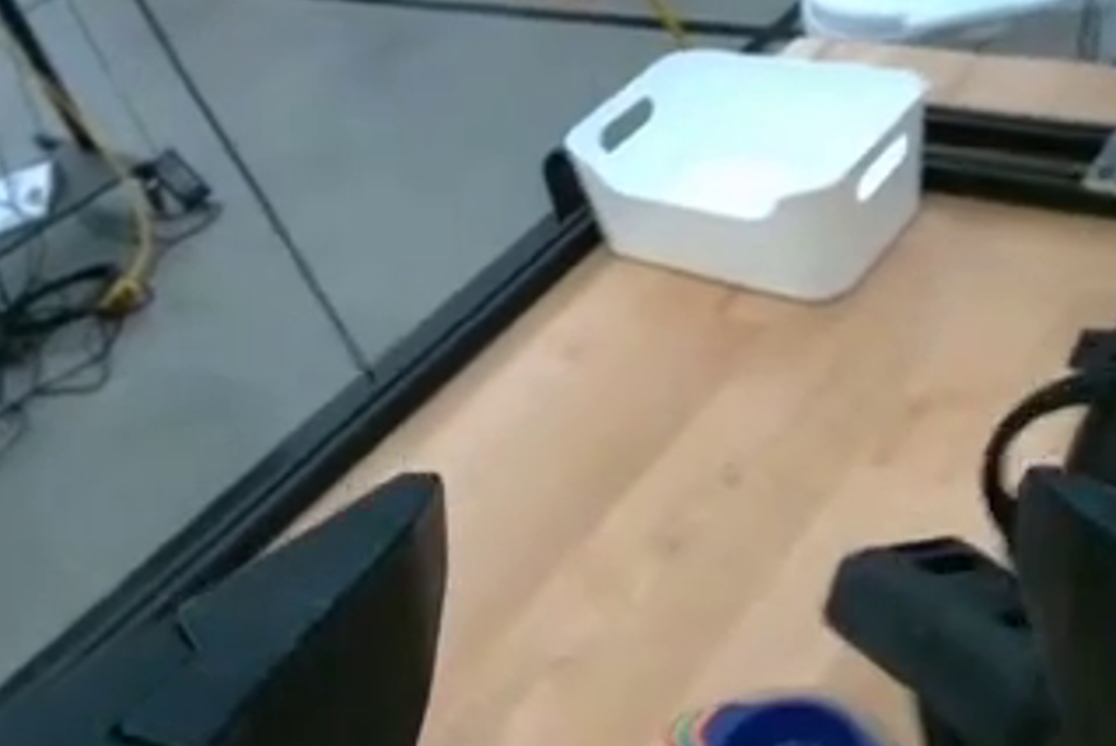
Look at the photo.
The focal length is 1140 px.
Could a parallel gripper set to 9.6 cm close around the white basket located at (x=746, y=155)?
No

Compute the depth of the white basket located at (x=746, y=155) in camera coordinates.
76.4 cm

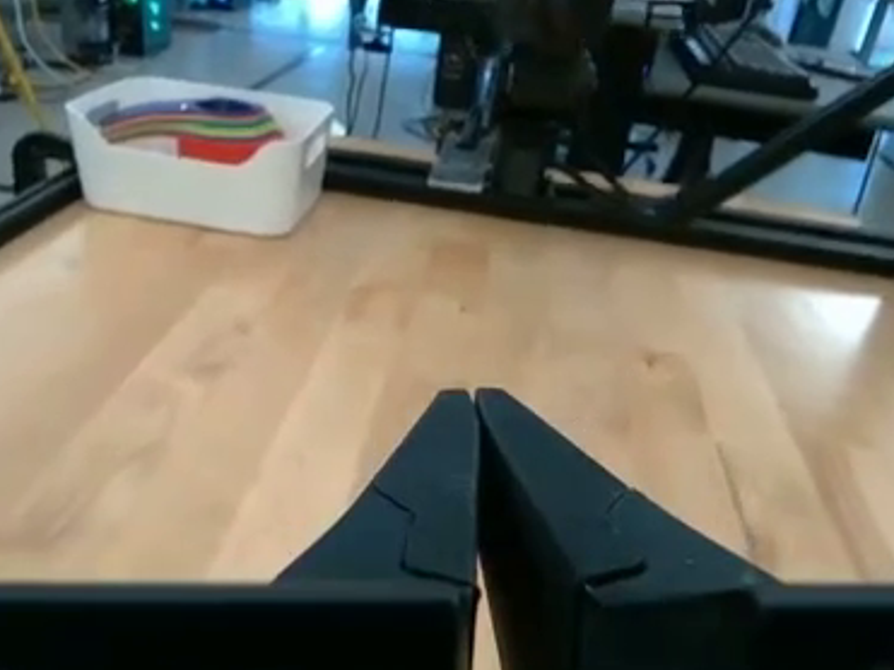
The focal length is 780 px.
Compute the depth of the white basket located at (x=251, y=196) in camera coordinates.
60.7 cm

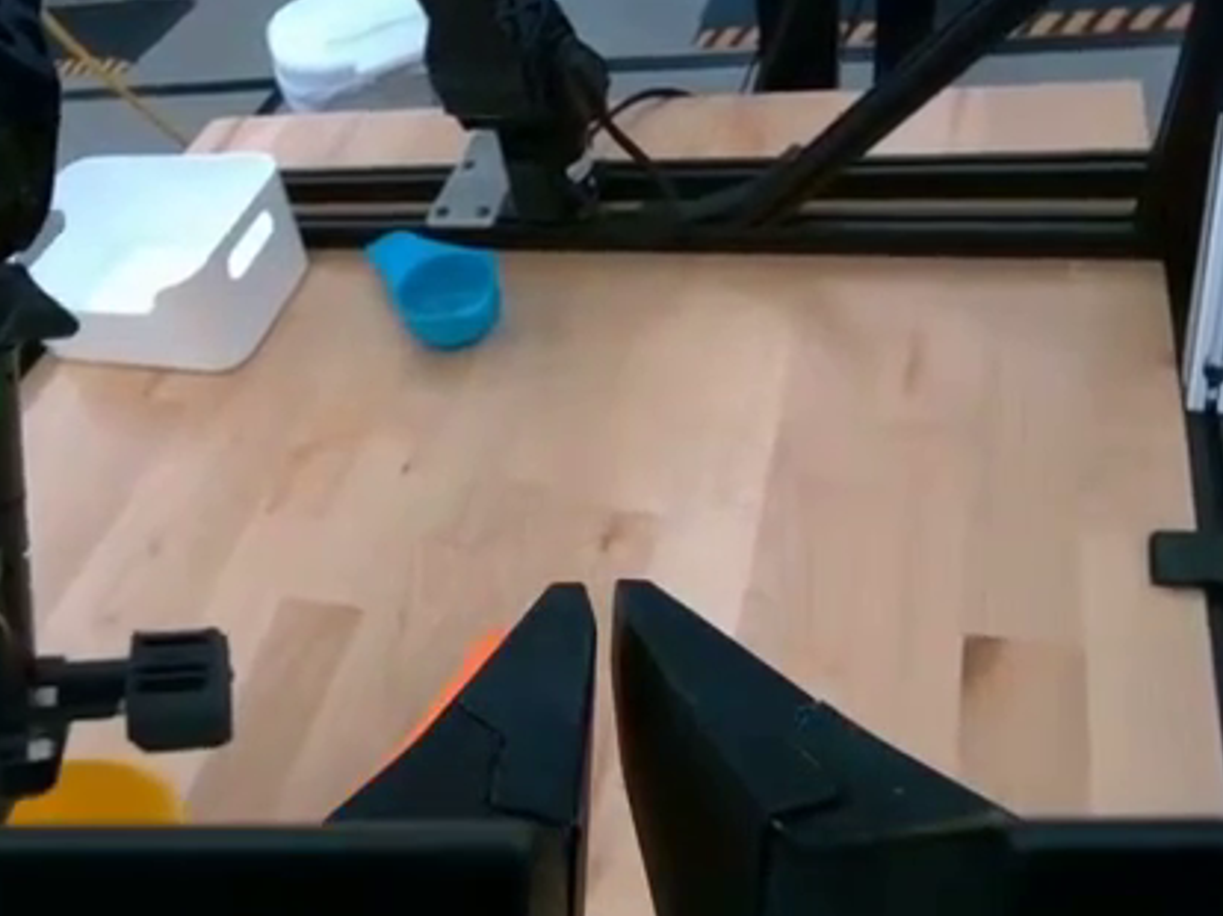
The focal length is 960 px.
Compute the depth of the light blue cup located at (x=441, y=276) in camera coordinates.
61.8 cm

